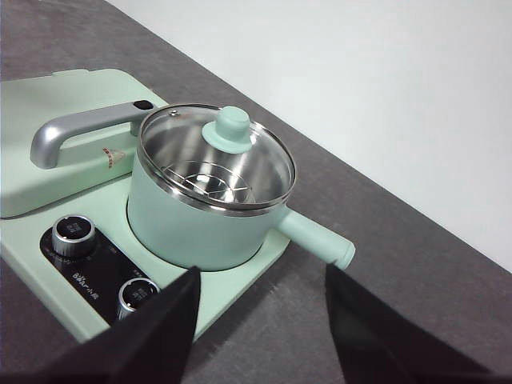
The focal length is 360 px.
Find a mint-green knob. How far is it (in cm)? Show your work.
Location: (226, 134)
Endpoints: (216, 148), (248, 116)
Size in the image = √((248 - 216)² + (148 - 116)²) = 45 px
Real size ≈ 4.2 cm
Distance = focal length × real size / size in the image = 360 × 4.2 / 45 = 33.6 cm
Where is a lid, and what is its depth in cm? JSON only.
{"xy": [214, 156], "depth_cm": 39.4}
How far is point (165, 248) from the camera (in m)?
0.334
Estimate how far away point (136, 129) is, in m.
0.398
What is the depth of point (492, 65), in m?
0.555
